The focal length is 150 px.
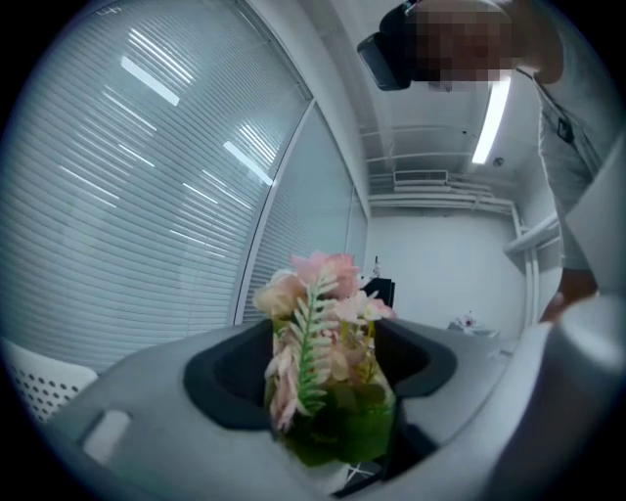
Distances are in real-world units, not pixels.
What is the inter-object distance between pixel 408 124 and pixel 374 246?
6.807 ft

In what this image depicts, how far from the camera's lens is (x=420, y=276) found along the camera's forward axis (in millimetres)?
2188

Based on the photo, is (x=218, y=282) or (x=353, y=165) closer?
(x=218, y=282)

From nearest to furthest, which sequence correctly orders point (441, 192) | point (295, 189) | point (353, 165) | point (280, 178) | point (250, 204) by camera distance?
point (250, 204) → point (280, 178) → point (295, 189) → point (353, 165) → point (441, 192)

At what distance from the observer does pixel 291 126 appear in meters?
0.71

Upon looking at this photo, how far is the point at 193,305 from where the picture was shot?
381mm

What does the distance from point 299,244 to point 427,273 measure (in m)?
2.44

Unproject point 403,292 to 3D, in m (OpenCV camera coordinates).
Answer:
(1.480, 0.726, 2.218)

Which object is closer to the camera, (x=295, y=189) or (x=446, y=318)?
(x=295, y=189)

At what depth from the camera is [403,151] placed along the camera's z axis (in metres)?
2.04

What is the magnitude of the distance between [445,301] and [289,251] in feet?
8.86

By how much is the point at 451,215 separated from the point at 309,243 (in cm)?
304.3

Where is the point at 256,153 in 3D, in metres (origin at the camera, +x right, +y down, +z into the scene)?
(-0.256, -0.420, 0.553)

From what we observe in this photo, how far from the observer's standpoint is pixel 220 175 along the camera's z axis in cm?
43.7

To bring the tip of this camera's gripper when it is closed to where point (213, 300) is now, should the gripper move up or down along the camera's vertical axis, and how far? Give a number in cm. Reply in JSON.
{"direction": "down", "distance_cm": 13.0}

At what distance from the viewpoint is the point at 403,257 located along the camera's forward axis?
2.38 meters

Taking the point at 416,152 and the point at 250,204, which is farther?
the point at 416,152

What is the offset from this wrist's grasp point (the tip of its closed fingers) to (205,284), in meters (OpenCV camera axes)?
(-0.377, 0.065, 0.313)

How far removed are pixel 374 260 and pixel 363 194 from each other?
1.16 m

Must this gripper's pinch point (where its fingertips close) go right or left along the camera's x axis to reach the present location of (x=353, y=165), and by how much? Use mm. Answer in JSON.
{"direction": "right", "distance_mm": 475}

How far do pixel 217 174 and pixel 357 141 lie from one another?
7.171 feet

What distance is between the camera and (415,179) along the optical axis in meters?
2.03

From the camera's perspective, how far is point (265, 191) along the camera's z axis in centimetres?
61.7

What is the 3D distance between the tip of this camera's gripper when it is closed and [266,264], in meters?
0.57

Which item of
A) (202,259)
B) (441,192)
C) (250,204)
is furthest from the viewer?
(441,192)

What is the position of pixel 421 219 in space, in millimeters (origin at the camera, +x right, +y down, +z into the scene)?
(2031, -567, 2460)

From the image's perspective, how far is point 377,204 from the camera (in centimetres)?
262.0
